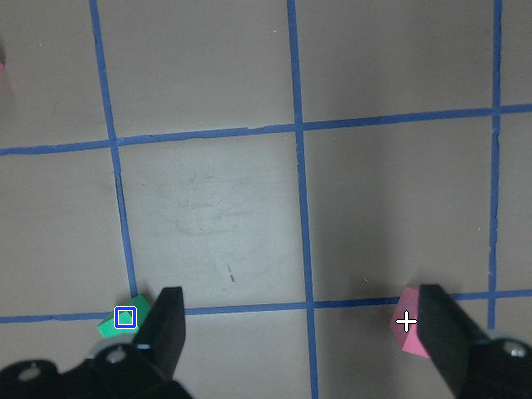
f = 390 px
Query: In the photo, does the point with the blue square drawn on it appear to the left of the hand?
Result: Yes
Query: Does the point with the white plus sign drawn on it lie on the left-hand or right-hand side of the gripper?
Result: Right
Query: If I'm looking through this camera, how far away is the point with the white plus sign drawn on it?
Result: 19.0 inches
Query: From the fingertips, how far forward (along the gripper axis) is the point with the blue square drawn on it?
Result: 12.1 inches
